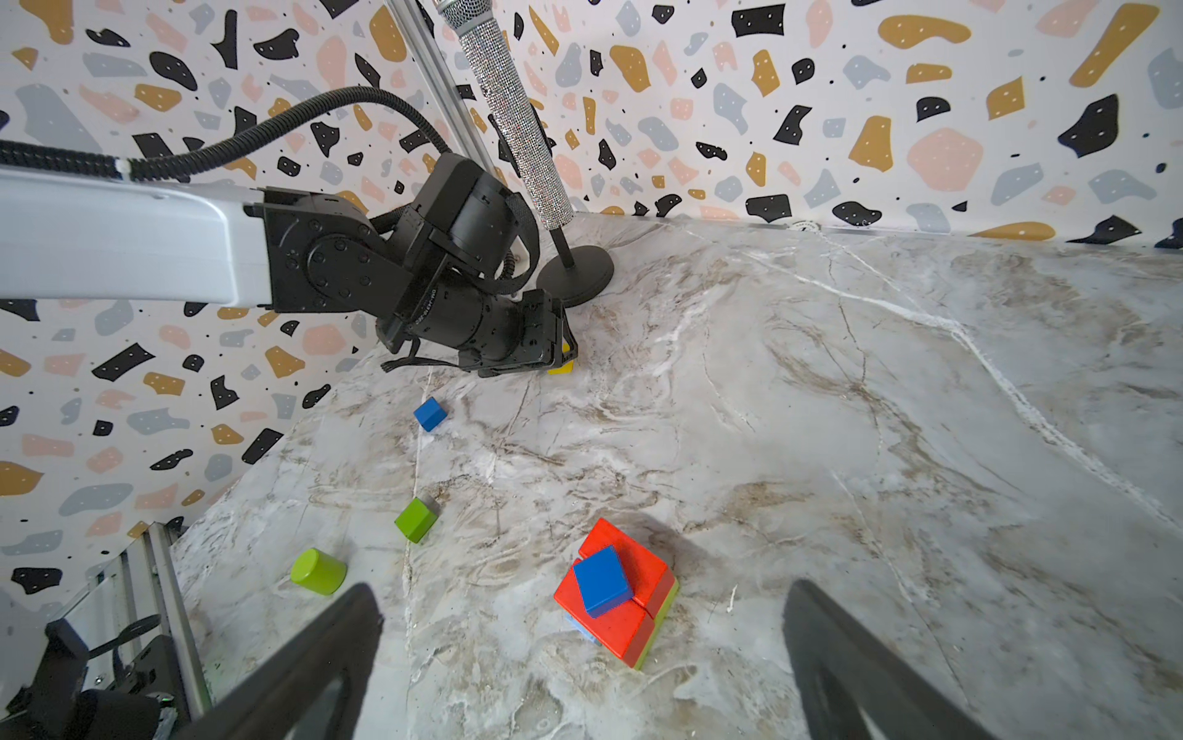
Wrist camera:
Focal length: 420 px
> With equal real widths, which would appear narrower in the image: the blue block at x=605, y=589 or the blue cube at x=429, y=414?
the blue cube
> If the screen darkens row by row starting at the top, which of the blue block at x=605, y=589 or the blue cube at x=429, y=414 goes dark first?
the blue cube
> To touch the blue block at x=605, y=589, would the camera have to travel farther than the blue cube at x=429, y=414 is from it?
no
